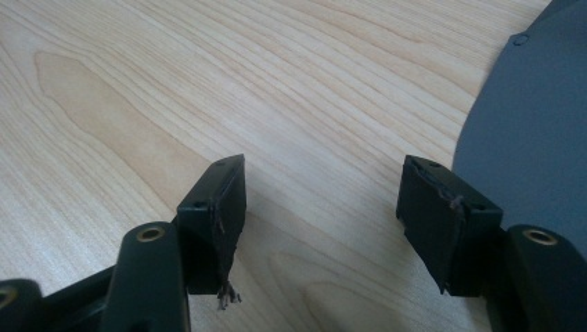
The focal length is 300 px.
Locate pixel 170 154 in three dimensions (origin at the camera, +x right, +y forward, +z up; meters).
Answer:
(-0.050, 0.122, 0.005)

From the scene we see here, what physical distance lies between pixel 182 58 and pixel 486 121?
0.471 feet

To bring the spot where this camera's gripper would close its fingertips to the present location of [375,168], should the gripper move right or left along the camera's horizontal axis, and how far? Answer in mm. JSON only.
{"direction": "right", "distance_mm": 24}

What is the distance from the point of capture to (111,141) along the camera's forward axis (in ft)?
0.41

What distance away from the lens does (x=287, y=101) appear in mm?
136

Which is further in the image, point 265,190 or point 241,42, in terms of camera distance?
point 241,42

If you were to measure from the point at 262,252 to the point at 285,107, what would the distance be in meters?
0.06

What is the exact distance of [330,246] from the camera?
10.4 centimetres

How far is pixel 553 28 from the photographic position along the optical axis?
13.4 centimetres

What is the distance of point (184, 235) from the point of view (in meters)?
0.07

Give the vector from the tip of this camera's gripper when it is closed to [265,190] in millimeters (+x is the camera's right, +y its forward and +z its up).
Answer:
(-19, 2, -3)

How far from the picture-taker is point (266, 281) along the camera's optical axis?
0.323ft

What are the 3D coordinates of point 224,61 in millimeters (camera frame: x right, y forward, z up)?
(-34, 149, 52)

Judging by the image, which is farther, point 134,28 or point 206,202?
point 134,28

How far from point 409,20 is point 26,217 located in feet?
0.65

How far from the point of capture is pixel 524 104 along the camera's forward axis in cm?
12.5

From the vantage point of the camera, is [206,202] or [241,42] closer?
[206,202]

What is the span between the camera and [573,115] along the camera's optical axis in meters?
0.12

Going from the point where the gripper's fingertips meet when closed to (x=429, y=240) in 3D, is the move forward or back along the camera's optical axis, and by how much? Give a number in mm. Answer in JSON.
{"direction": "back", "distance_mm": 35}

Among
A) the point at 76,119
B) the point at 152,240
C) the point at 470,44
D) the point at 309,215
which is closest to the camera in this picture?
the point at 152,240

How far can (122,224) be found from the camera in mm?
108

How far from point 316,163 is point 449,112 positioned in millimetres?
65

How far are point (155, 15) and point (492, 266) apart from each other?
0.623 feet

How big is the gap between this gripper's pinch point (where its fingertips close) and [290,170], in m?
0.01

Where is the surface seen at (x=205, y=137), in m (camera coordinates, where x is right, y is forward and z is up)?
(-0.037, 0.126, 0.012)

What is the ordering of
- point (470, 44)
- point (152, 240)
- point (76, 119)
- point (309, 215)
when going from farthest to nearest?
point (470, 44) → point (76, 119) → point (309, 215) → point (152, 240)

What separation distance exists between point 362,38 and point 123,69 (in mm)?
121
